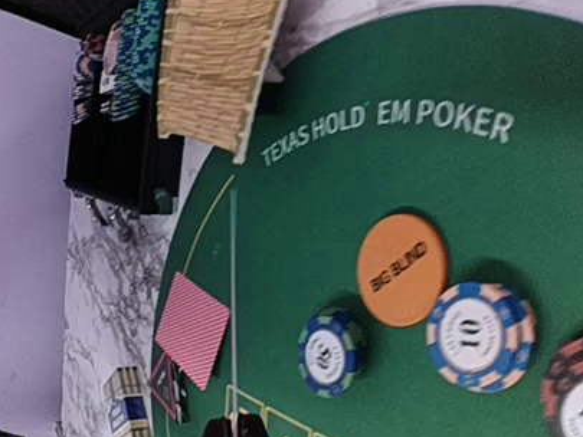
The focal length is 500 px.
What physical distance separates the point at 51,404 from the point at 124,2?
2.341 feet

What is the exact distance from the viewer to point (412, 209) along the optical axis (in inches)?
8.41

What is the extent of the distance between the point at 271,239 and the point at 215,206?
0.07m

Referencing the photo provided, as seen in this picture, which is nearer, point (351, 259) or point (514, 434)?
point (514, 434)

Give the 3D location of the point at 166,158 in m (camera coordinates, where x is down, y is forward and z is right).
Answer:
(-0.048, 0.392, -0.102)

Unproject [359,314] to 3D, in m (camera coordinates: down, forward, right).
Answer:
(0.046, 0.235, 0.033)

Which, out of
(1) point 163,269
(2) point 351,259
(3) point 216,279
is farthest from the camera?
(1) point 163,269

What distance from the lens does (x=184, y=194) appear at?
1.291 ft

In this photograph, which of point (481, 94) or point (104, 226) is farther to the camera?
point (104, 226)

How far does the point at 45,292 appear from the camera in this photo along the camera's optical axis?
0.75 metres

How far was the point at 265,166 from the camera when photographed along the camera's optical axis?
30.2cm

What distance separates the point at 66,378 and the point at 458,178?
723 mm

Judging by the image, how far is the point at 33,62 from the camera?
67.9 centimetres

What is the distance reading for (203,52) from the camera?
1.118 feet

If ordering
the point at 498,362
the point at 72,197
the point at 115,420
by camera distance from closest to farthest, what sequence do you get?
the point at 498,362
the point at 115,420
the point at 72,197

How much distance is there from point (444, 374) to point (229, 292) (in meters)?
0.18

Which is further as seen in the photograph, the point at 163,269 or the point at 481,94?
the point at 163,269

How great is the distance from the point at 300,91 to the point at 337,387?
0.530 feet

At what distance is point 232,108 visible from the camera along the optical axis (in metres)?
0.29

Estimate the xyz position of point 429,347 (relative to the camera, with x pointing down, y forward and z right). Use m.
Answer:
(0.051, 0.190, 0.056)

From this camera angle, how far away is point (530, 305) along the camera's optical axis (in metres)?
0.17

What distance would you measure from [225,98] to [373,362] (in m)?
0.18

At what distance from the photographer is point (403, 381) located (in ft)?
0.69
